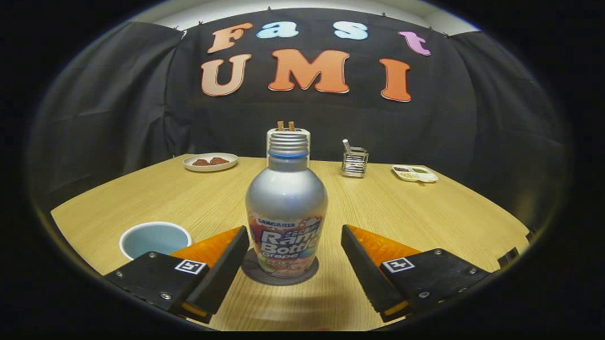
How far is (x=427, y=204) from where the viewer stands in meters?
0.392

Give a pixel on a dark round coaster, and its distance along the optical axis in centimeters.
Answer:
(280, 282), 17.2 centimeters

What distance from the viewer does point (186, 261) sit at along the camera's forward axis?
7.1 cm

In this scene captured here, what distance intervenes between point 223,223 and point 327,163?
589 millimetres

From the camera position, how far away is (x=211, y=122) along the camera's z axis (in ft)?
2.850

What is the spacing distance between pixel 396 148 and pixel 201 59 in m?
1.235

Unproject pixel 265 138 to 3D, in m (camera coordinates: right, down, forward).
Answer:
(-0.181, -0.179, 0.865)

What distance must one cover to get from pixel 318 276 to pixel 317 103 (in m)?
0.782

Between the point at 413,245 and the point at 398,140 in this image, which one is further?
the point at 398,140

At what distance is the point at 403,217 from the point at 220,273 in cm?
37.8

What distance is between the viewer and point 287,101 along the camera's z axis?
0.798m

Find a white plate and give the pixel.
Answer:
(210, 162)

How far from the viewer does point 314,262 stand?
0.687ft

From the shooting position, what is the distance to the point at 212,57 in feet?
2.464

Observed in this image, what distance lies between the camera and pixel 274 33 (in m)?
0.685

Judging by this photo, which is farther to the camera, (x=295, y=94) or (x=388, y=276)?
(x=295, y=94)

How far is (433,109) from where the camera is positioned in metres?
0.702

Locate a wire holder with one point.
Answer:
(354, 161)

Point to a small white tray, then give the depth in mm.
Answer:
(414,173), 620 mm

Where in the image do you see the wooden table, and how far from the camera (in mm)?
(420,215), 342 mm

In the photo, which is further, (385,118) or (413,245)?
(385,118)

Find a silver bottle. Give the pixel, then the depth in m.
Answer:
(286, 204), 0.129 m

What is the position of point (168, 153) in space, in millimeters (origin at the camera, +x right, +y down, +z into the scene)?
(-789, -104, 859)
